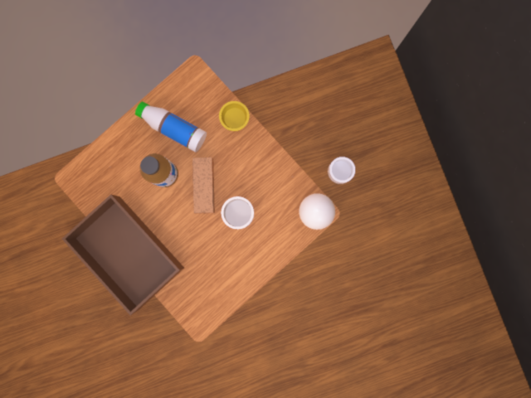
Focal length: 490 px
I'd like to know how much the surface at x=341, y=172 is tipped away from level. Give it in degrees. 0
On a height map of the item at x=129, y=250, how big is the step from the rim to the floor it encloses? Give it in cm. 5
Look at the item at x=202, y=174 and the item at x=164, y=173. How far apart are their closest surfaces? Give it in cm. 3
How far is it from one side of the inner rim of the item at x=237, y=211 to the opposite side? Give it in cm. 5
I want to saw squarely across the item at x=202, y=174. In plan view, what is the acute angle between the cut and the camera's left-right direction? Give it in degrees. 0
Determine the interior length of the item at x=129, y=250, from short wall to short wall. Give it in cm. 18
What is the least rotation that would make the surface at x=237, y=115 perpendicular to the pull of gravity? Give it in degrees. 0
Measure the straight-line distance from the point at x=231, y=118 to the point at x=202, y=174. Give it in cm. 13
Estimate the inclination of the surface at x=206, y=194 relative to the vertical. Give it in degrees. 90
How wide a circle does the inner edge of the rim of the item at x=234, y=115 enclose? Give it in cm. 5
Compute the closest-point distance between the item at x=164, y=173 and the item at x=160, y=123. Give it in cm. 4
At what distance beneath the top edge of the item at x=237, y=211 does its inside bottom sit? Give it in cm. 4
